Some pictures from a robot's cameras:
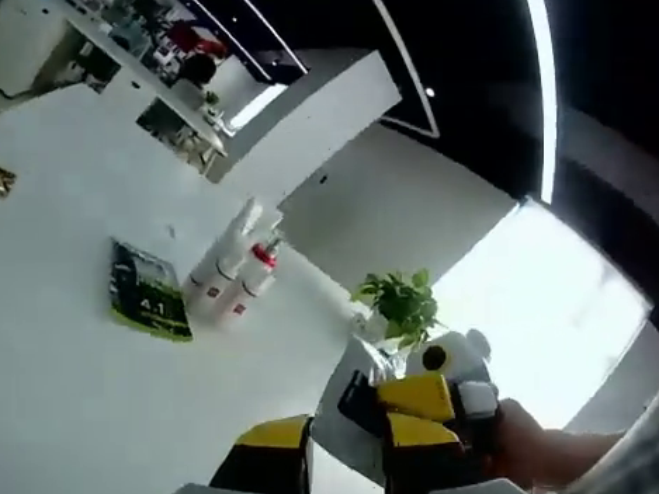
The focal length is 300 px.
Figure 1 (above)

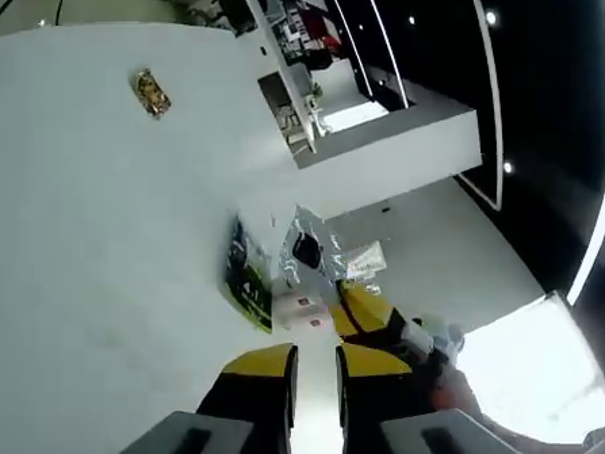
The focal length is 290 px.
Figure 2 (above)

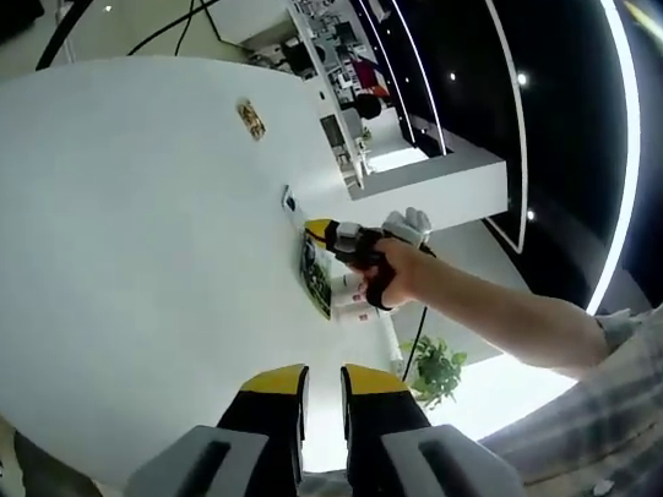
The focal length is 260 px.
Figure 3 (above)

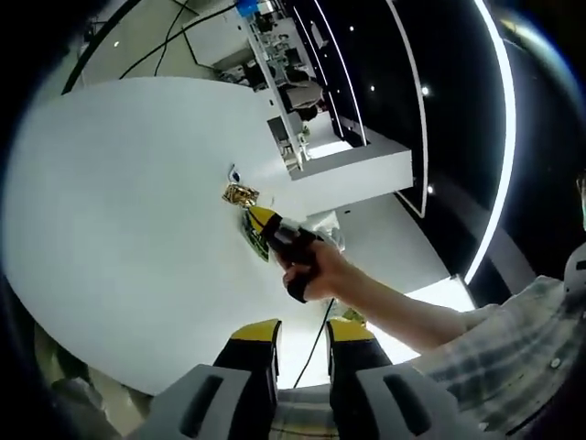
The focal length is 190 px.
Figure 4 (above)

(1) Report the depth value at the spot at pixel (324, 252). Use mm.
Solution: 314 millimetres.
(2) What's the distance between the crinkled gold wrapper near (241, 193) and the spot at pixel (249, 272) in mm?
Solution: 148 millimetres.
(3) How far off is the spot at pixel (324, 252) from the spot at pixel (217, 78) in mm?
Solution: 2959 millimetres.
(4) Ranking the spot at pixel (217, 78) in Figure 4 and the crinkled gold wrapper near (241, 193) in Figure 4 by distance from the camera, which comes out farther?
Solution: The spot at pixel (217, 78) in Figure 4.
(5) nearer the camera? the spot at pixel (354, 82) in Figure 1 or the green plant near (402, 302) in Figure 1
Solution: The green plant near (402, 302) in Figure 1.
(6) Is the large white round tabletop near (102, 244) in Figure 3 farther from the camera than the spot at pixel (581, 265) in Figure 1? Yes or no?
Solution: No.
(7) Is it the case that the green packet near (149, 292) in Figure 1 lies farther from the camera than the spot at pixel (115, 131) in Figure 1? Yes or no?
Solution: No.
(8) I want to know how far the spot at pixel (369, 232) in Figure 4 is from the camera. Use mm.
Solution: 3345 millimetres.
